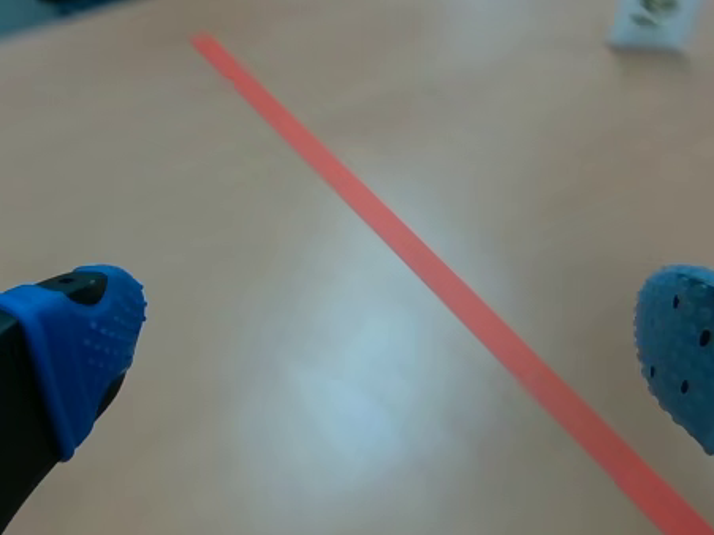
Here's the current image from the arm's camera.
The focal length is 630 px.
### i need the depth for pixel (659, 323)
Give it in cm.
10.3 cm.

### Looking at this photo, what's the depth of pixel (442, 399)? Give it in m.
Its depth is about 0.317 m.

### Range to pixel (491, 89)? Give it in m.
Roughly 0.479 m.

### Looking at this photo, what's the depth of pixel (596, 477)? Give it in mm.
Roughly 296 mm from the viewpoint.

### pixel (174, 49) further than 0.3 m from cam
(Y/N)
Y.

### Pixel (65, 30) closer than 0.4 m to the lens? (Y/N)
N.

